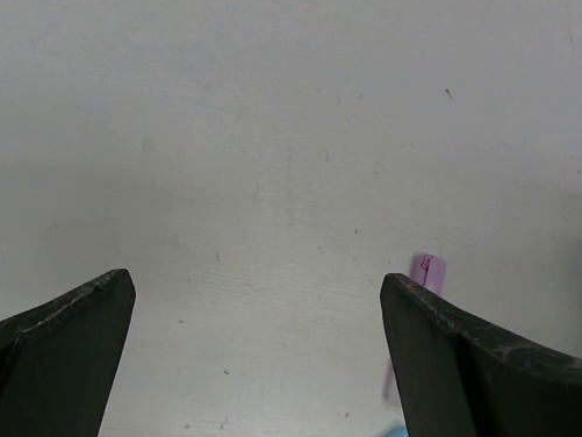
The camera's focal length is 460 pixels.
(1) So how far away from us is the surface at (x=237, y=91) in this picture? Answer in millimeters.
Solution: 363 millimeters
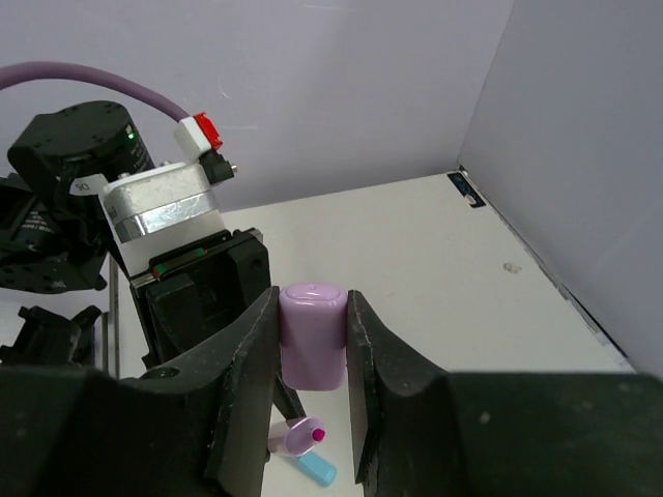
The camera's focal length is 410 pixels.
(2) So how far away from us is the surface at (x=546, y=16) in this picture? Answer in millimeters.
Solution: 629 millimeters
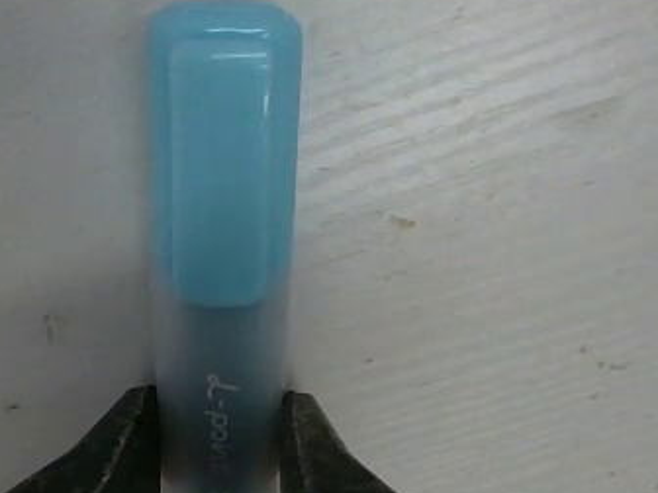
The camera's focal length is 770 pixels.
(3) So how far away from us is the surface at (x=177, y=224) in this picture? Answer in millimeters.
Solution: 120 millimeters
